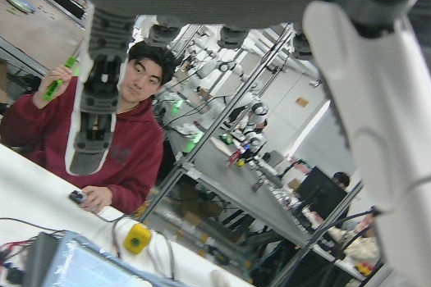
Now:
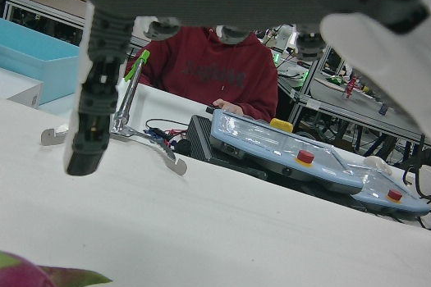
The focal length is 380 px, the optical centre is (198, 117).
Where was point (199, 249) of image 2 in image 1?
out of view
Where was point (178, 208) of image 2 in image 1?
out of view
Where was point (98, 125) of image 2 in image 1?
moved
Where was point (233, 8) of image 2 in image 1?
on the gripper
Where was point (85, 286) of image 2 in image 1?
out of view
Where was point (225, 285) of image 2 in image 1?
out of view
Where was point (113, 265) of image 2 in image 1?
out of view
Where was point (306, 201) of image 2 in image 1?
out of view
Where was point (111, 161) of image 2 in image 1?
out of view
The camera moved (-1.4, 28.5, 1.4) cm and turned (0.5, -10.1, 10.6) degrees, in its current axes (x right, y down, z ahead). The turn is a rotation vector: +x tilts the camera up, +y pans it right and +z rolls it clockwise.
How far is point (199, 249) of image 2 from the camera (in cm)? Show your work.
In image 1: out of view, so can't triangulate
Depth ≈ 37.0 cm
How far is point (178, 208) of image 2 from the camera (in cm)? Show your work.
In image 1: out of view, so can't triangulate
Depth ≈ 43.0 cm
